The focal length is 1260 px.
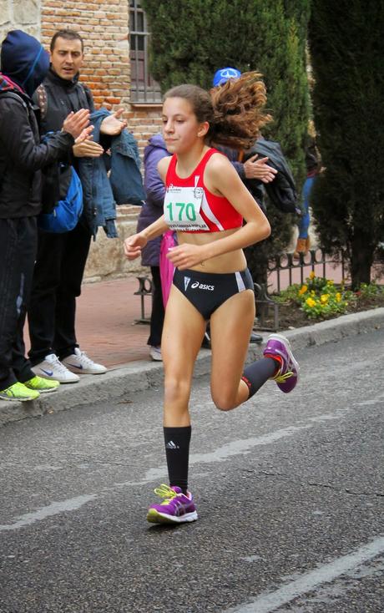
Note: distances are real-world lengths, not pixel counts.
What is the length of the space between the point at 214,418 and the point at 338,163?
5.50 meters

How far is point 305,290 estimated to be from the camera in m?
11.7

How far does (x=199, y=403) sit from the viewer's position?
812 centimetres

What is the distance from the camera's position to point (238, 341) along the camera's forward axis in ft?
18.4

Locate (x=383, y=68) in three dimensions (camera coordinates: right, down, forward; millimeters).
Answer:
(1827, -2273, 12055)

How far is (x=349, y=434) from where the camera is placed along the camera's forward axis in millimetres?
7000

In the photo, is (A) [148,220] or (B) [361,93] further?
(B) [361,93]

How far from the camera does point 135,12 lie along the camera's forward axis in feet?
50.7

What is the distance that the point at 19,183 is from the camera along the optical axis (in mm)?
7570

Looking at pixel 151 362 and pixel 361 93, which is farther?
pixel 361 93

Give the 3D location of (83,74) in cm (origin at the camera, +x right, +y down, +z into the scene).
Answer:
(-124, -265, 1445)

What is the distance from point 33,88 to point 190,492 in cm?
298

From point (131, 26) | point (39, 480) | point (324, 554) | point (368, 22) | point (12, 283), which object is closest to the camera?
point (324, 554)

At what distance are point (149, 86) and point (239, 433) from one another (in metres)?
9.26

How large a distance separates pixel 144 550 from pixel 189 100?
195 centimetres

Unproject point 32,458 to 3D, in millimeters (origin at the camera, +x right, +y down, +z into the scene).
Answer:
(-841, 801, 6688)

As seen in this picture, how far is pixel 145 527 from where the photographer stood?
17.7 ft

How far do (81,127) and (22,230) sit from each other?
29.0 inches

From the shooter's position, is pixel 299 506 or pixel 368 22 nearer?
pixel 299 506

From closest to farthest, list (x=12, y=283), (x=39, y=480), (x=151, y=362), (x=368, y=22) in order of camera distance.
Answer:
1. (x=39, y=480)
2. (x=12, y=283)
3. (x=151, y=362)
4. (x=368, y=22)

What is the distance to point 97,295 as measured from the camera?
1329 cm

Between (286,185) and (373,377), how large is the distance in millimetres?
1588

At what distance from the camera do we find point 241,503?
570cm
